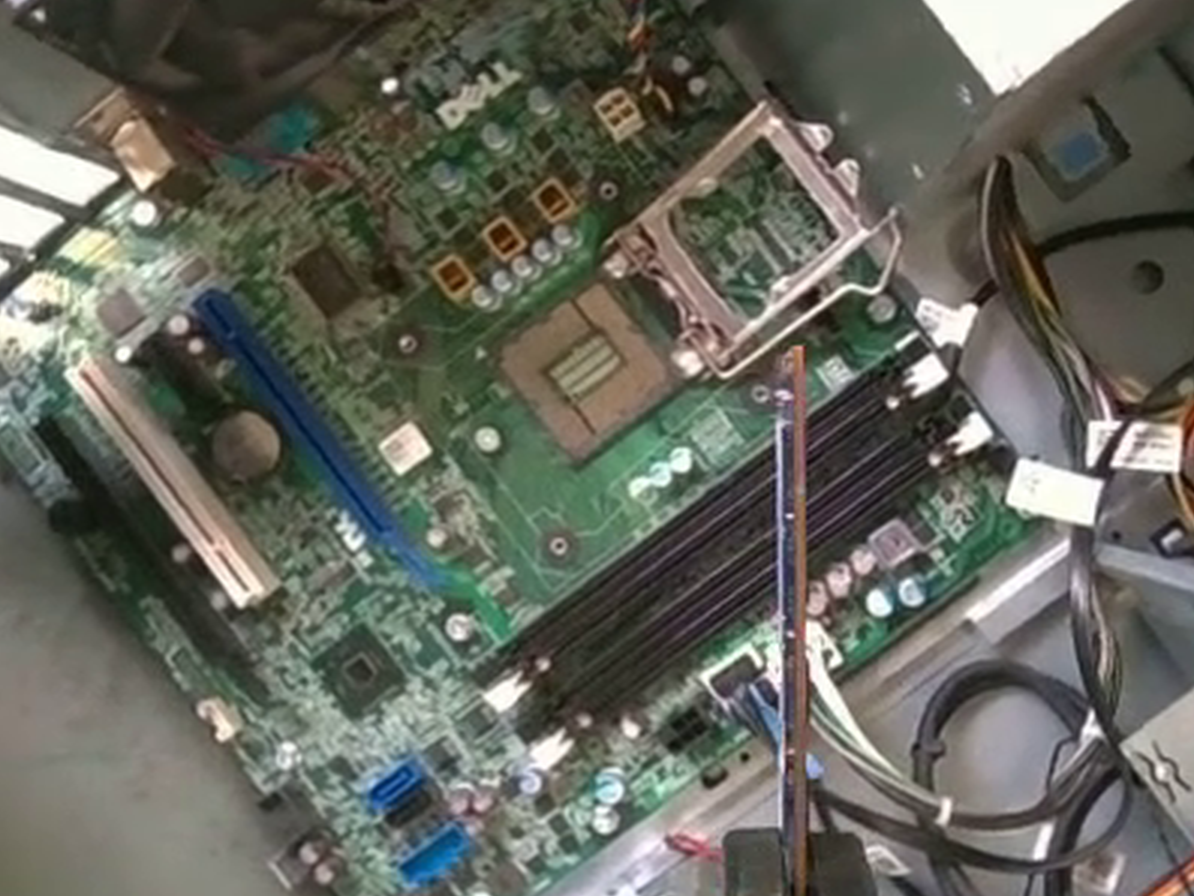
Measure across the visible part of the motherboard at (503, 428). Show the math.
Actual size ~ 24.7 cm
Endpoints: (165, 667), (846, 187)
Apparent size = sqrt((846 - 165)**2 + (667 - 187)**2) = 833 px
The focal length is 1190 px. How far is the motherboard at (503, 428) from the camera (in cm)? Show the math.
Distance = focal length * actual size / apparent size = 1190 * 24.7 / 833 = 35.3 cm
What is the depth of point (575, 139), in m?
0.350
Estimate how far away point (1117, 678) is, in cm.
32.7
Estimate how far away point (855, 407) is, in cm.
34.5
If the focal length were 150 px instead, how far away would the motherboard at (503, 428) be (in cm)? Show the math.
Distance = focal length * actual size / apparent size = 150 * 24.7 / 833 = 4.4 cm
